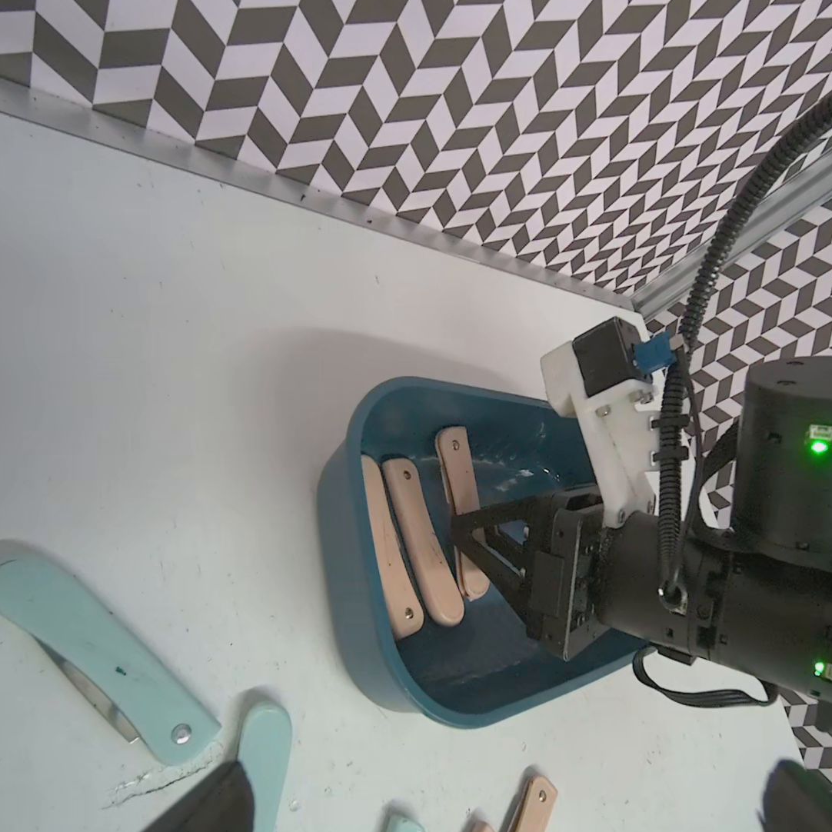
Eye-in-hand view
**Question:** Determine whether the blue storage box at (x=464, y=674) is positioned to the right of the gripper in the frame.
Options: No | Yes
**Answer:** No

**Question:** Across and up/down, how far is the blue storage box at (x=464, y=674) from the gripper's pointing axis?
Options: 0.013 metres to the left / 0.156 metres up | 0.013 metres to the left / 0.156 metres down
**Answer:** 0.013 metres to the left / 0.156 metres down

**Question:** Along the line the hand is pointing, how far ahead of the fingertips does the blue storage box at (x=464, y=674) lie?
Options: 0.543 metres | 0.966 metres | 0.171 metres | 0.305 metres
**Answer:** 0.171 metres

